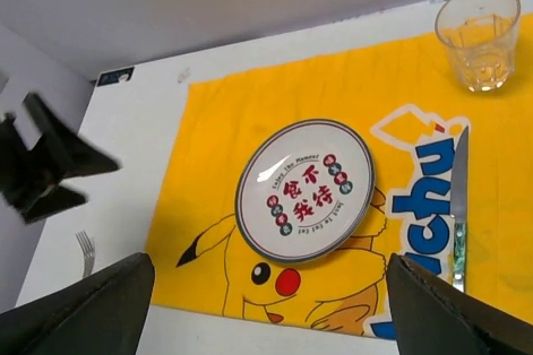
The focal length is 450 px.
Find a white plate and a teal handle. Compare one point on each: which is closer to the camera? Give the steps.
White plate: pixel (306, 185), depth: about 58.9 cm
Teal handle: pixel (460, 228), depth: about 47.3 cm
Depths: 47.3 < 58.9
Closer to the camera: teal handle
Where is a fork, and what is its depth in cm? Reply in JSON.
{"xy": [87, 245], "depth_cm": 77.4}
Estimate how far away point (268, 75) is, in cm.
70.0
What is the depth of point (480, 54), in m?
0.465
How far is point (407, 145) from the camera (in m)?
0.539
